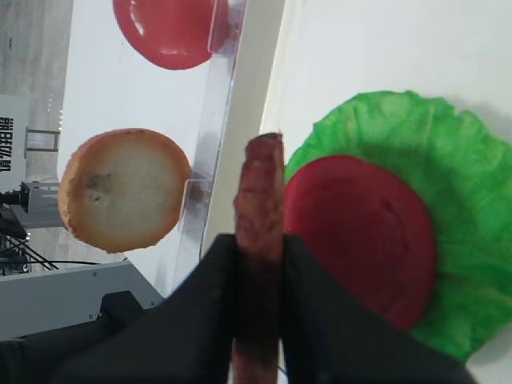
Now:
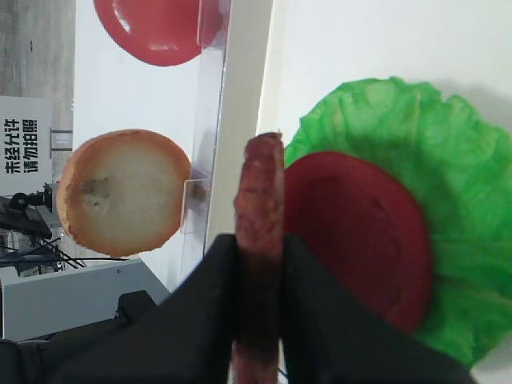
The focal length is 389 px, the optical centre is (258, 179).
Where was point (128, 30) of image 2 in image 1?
[142, 33]
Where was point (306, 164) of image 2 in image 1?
[318, 167]
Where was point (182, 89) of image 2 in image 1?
[184, 93]
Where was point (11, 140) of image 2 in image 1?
out of view
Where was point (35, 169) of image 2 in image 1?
[8, 168]
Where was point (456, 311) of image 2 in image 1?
[457, 306]
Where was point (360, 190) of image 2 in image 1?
[371, 192]
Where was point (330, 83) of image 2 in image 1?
[339, 95]
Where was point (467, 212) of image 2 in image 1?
[471, 215]
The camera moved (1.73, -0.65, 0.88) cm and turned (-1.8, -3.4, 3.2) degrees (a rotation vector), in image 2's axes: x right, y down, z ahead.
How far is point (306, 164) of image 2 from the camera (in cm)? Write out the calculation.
Same point in image 1: (318, 167)
Lens distortion: small
Corrected for the turn = (318, 167) rotated by (1.8, 3.4, -3.2) degrees = (341, 151)
Parallax in x = 341 - 306 = 35 px
Pixels from centre = 341 - 258 = 83 px
Depth = (focal length * move right - pixels from centre * move ahead) / parallax = (389 * 1.73 - 83 * 0.88) / 35 = (672.97 - 73.04) / 35 = 599.93 / 35 = 17.1 cm
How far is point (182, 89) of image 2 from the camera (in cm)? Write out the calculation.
Same point in image 1: (184, 93)
Lens distortion: small
Corrected for the turn = (184, 93) rotated by (1.8, 3.4, -3.2) degrees = (202, 85)
Parallax in x = 202 - 182 = 20 px
Pixels from centre = 202 - 258 = -56 px
Depth = (focal length * move right - pixels from centre * move ahead) / parallax = (389 * 1.73 - (-56) * 0.88) / 20 = (672.97 - (-49.28)) / 20 = 722.25 / 20 = 36.1 cm
